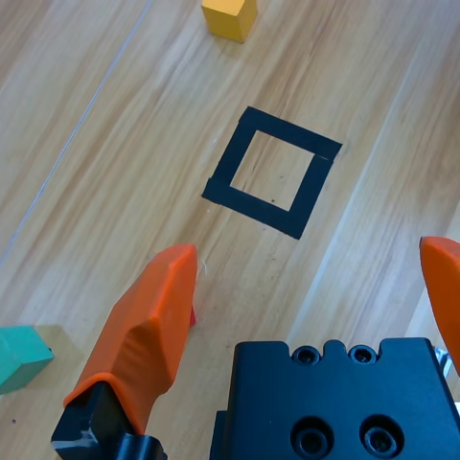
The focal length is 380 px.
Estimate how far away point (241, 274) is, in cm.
34.6
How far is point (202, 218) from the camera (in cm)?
35.8
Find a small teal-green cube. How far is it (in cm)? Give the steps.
Position in the image: (13, 357)
Edge pixels: (16, 326), (16, 389)
Size in pixels = 389 - 326 = 63 px
Physical size ≈ 5.5 cm
Depth = focal length · physical size / size in pixels = 380 · 5.5 / 63 = 33.2 cm
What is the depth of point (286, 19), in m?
0.39
